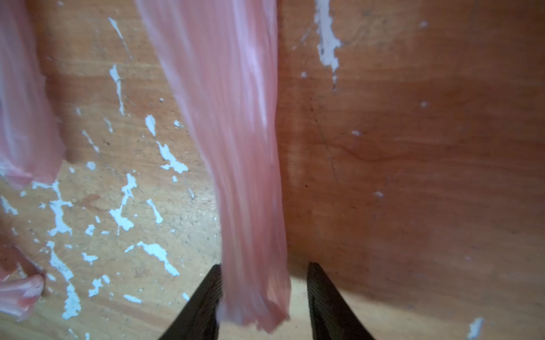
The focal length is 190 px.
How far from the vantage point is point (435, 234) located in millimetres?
83

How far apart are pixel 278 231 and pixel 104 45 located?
12.4cm

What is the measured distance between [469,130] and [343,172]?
4.7 centimetres

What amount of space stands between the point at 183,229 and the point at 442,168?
0.424ft

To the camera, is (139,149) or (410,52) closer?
(410,52)

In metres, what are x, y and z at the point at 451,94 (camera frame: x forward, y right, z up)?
(0.071, 0.069, 0.025)

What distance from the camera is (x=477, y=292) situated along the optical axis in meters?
0.085

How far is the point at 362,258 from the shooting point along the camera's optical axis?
92 mm

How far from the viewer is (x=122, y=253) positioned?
127mm

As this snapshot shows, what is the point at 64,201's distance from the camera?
12.7 centimetres

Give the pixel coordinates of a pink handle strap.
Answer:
(241, 147)

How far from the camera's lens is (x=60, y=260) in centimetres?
14.3

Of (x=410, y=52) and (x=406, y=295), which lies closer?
(x=410, y=52)

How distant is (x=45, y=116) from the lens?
0.110m

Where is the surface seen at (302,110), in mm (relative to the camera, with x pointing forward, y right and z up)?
(83, 16, 22)

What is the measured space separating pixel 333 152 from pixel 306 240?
4.4 centimetres

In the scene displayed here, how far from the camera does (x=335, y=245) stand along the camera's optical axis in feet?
0.306
